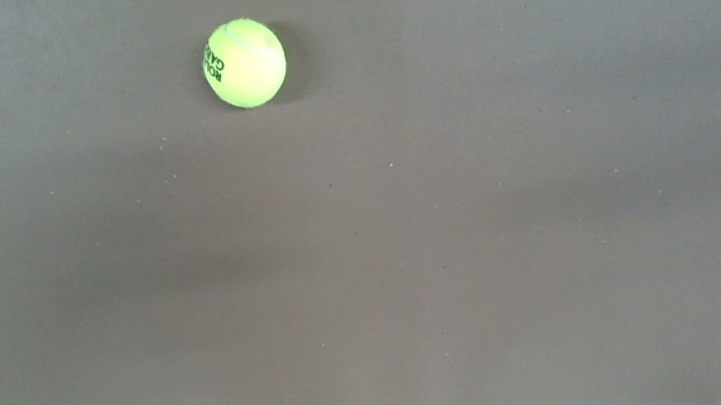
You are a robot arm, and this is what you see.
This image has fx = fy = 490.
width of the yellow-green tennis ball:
6.6 centimetres
